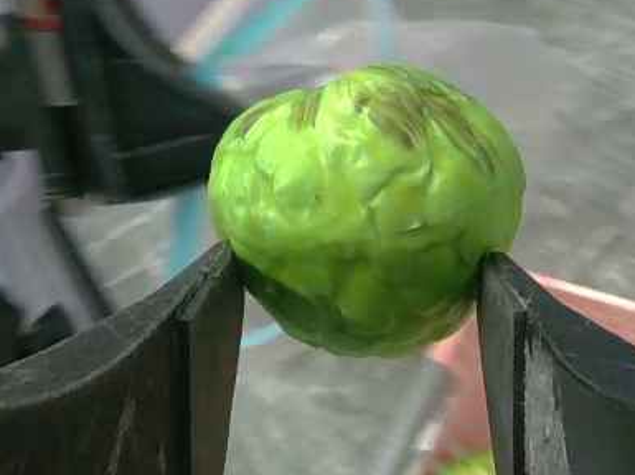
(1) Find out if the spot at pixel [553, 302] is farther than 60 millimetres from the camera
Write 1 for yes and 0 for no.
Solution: 1
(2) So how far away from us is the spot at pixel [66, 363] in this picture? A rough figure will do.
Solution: ~82 millimetres.
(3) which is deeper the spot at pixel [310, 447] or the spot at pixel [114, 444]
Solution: The spot at pixel [310, 447].
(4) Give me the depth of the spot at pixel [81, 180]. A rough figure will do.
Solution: ~282 millimetres.
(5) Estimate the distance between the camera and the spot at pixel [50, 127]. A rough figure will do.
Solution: ~259 millimetres.
